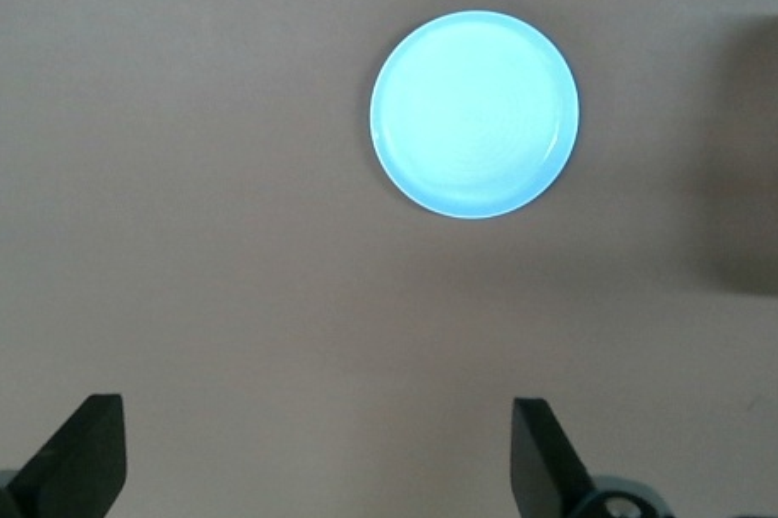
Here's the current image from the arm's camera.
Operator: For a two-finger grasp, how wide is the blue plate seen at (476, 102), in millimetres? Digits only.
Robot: 184
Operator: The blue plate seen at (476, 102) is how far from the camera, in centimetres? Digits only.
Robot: 59.5
